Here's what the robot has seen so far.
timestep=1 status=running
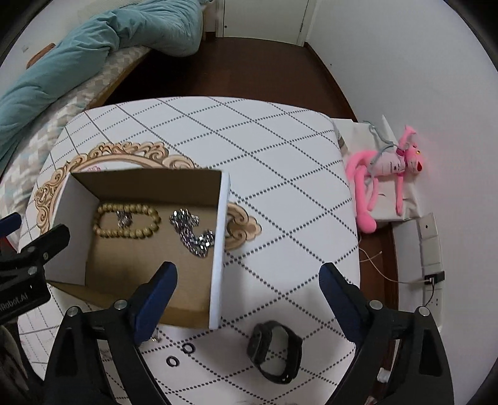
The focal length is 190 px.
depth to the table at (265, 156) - 24.6 cm
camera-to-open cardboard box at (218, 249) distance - 12.6 cm
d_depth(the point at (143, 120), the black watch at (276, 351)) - 9.5 cm
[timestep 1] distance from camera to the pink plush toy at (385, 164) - 51.7 cm
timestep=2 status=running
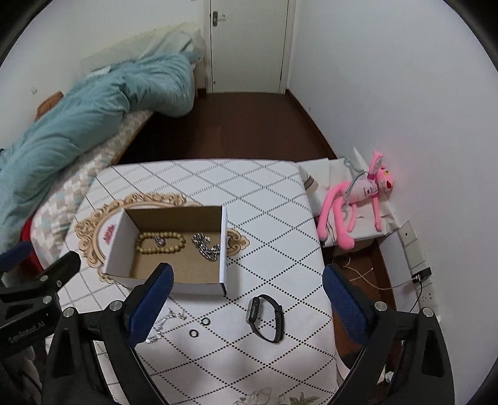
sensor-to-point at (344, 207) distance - 69.5 cm
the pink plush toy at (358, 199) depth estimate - 69.5 cm
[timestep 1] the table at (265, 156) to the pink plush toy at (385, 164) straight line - 53.1 cm
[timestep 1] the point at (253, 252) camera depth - 19.9 cm
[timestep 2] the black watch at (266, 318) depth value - 25.5 cm
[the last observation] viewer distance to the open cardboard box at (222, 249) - 24.4 cm
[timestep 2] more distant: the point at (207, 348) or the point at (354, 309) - the point at (207, 348)
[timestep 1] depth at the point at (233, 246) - 19.9 cm
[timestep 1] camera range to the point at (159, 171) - 14.9 cm
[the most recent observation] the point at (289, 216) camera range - 36.7 cm
